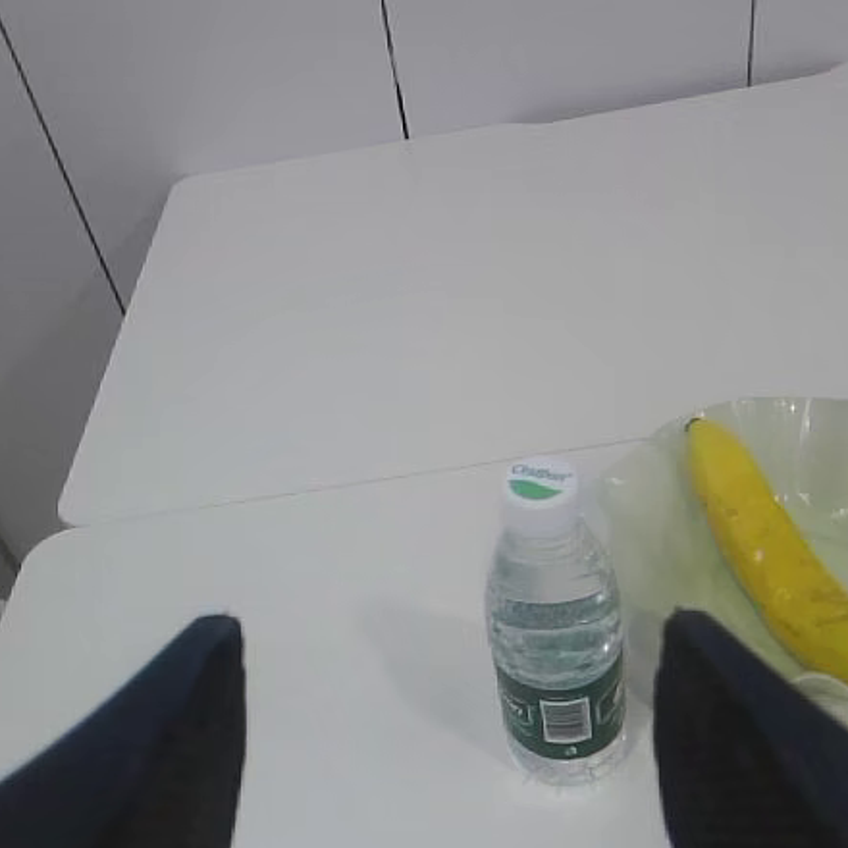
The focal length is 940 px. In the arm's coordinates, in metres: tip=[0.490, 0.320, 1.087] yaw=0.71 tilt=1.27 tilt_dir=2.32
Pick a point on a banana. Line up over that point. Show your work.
Banana: at (777, 557)
Where the gripper would land: below the picture
Gap right in the picture ≈ 0.146 m
Gap up in the picture ≈ 0.273 m
Picture right, in the arm's axes = (cos(yaw), sin(yaw)) = (cos(0.71), sin(0.71)) = (0.758, 0.652)
Picture up, in the arm's axes = (-sin(yaw), cos(yaw)) = (-0.652, 0.758)
Move = gap right · picture right + gap up · picture up = 0.146 · (0.758, 0.652) + 0.273 · (-0.652, 0.758) = (-0.067, 0.302) m
Goal = tip + move = (0.490, 0.320) + (-0.067, 0.302) = (0.423, 0.622) m
Distance to move = √((-0.067)² + 0.302²) = 0.309 m
Lined up already (within 0.02 m)? 0.309 ≥ 0.02, so no
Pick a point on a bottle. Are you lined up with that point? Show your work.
Bottle: at (556, 644)
Where the gripper would land: below the picture
Gap right in the picture ≈ 0.024 m
Gap up in the picture ≈ 0.174 m
Picture right, in the arm's axes = (cos(yaw), sin(yaw)) = (cos(0.71), sin(0.71)) = (0.758, 0.652)
Picture up, in the arm's axes = (-sin(yaw), cos(yaw)) = (-0.652, 0.758)
Move = gap right · picture right + gap up · picture up = 0.024 · (0.758, 0.652) + 0.174 · (-0.652, 0.758) = (-0.095, 0.148) m
Goal = tip + move = (0.490, 0.320) + (-0.095, 0.148) = (0.395, 0.468) m
Distance to move = √((-0.095)² + 0.148²) = 0.176 m
Lined up (within 0.02 m)? 0.176 ≥ 0.02, so no
